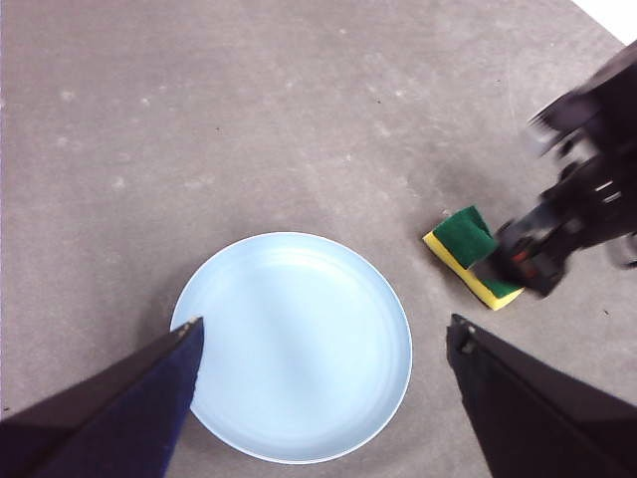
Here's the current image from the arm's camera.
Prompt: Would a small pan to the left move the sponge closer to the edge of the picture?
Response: yes

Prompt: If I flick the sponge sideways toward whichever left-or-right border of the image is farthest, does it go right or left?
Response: left

